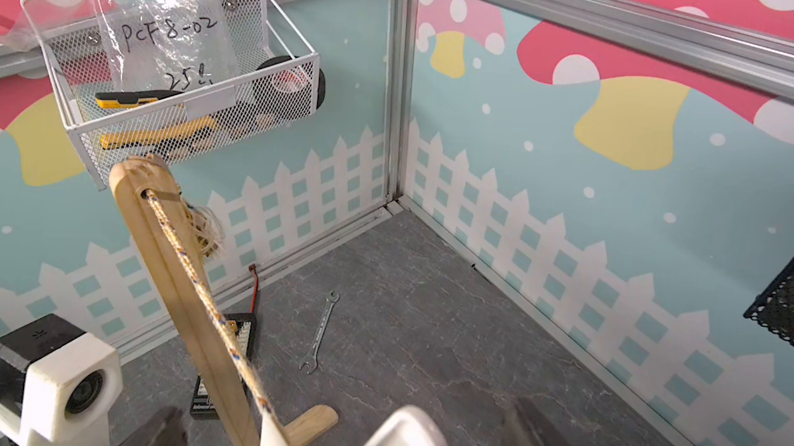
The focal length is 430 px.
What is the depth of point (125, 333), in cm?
70.4
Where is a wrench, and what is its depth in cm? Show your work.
Pixel: (307, 365)
Edge pixels: (305, 372), (337, 294)
Size in pixels = sqrt((337 - 305)**2 + (372 - 294)**2) = 84 px
True size ~ 12.6 cm
Depth = focal length * true size / size in pixels = 430 * 12.6 / 84 = 64.5 cm
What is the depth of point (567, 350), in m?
0.616
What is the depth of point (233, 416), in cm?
39.9
